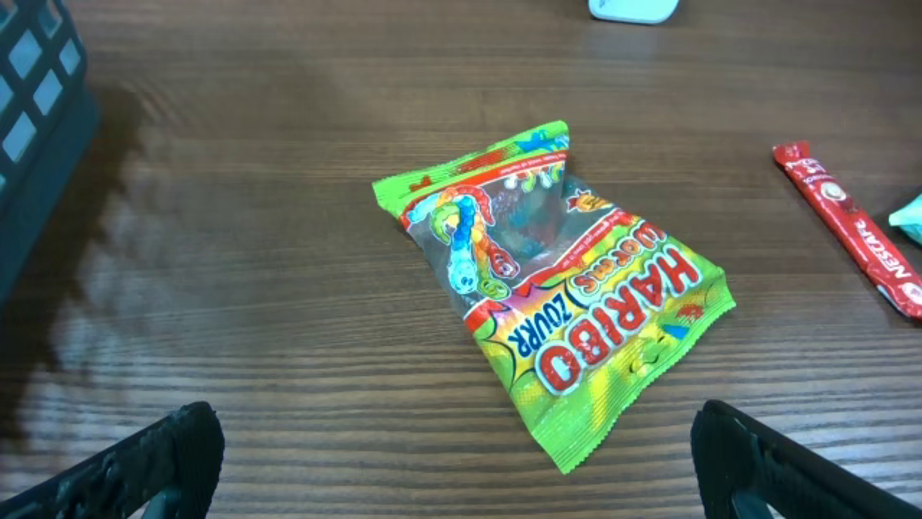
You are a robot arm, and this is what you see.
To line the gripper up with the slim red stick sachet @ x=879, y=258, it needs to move twenty-eight centimetres to the right.
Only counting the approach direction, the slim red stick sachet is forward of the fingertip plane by twenty-one centimetres.
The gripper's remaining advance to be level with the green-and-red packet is fourteen centimetres.
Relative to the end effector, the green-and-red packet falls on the right.
